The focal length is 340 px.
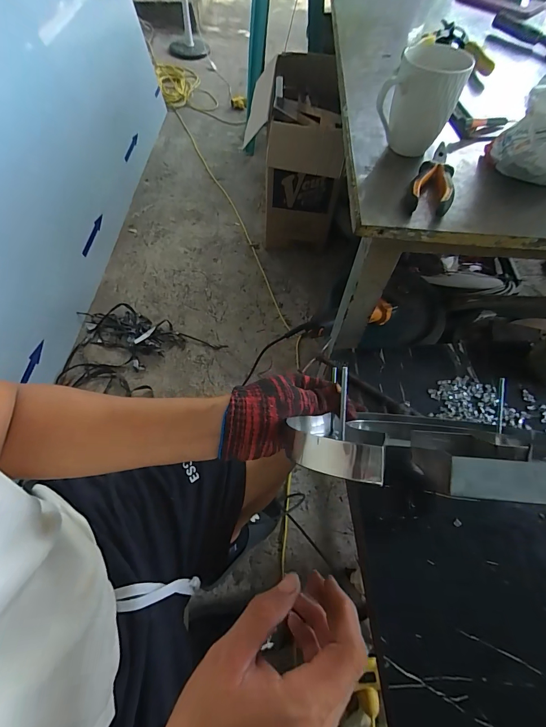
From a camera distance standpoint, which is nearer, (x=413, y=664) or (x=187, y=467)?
(x=413, y=664)

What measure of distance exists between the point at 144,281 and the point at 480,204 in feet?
3.87

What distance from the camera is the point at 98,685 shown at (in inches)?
11.64

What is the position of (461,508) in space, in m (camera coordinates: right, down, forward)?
(0.231, 0.177, 0.418)

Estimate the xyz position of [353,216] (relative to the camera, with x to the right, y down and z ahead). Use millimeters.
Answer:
(100, -183, 425)

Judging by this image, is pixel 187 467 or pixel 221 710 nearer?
pixel 221 710

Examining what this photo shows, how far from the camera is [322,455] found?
0.24 m

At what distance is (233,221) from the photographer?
4.999 ft

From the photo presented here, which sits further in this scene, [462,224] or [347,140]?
[347,140]

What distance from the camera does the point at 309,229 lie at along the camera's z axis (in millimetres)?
1302

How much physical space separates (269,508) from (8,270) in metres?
2.01

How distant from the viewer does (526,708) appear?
330 millimetres

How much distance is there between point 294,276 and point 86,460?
1.20 metres

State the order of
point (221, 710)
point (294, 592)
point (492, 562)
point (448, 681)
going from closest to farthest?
point (221, 710)
point (294, 592)
point (448, 681)
point (492, 562)

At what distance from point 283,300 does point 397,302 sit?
23.94 inches

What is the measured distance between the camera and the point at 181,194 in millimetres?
1612

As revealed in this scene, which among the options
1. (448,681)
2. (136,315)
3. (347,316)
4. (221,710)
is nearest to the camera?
(221,710)

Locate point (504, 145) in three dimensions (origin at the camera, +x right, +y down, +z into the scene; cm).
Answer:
(30.6, -28.8, 45.1)

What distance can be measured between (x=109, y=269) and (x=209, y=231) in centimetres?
45.1

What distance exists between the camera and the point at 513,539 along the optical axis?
404 mm

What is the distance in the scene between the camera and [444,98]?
0.42 metres

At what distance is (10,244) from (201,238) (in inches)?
53.16

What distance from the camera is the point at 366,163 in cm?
48.0
